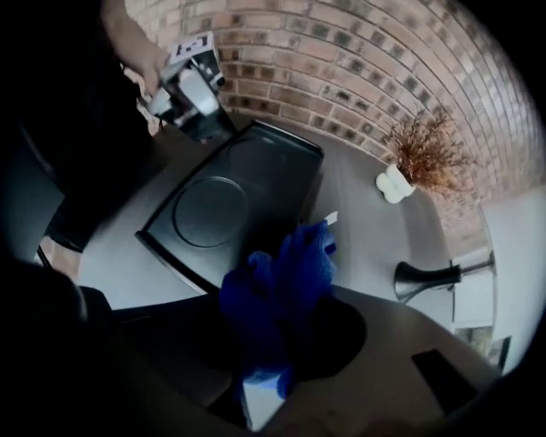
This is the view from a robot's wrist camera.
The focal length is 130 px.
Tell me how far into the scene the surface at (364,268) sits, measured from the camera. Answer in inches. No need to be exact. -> 8 inches
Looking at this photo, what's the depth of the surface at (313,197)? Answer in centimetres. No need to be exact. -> 25 centimetres
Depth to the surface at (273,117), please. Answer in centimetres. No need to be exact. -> 45 centimetres
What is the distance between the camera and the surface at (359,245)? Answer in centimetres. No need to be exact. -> 22 centimetres
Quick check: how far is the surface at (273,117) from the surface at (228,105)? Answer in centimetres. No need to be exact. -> 20 centimetres
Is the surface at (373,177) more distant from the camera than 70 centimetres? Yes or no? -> no
